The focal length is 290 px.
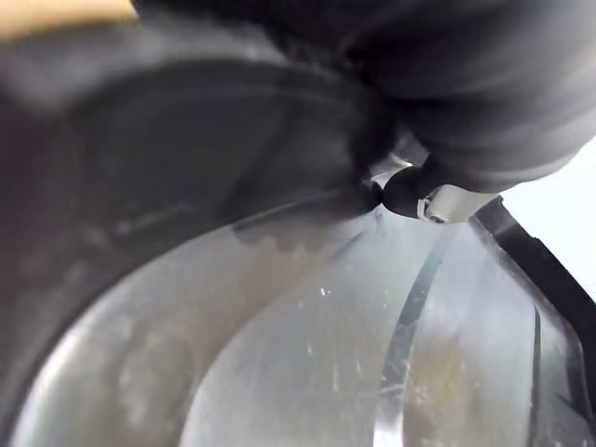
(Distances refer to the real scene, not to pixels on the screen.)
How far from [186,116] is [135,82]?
13 millimetres

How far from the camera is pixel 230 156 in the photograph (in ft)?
0.296

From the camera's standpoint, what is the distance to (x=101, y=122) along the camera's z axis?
66mm

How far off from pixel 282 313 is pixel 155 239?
0.052 m

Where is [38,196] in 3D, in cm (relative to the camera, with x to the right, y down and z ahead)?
(-6.0, -1.0, 6.6)

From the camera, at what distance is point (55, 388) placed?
0.241ft

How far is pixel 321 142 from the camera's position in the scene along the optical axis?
10.1 cm

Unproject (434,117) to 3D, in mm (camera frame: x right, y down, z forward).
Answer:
(28, -27, 63)

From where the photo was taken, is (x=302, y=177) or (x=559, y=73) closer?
(x=559, y=73)

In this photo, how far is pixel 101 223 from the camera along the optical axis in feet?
0.261

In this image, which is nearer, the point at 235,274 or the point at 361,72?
the point at 361,72

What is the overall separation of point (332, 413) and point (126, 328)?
7.8cm

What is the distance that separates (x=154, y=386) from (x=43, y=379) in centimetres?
2.6

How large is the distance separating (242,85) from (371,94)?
3.9 cm

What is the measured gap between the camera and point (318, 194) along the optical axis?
0.122 meters

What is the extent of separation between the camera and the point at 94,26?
0.179ft

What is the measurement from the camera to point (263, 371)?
0.328 ft

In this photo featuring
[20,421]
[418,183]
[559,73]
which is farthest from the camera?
[418,183]

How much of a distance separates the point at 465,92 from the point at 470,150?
0.061ft

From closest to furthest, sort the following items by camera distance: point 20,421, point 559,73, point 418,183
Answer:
1. point 559,73
2. point 20,421
3. point 418,183

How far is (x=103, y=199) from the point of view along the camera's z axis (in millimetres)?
77

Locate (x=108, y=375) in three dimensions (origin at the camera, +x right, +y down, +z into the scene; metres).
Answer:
(-0.053, 0.037, 0.079)
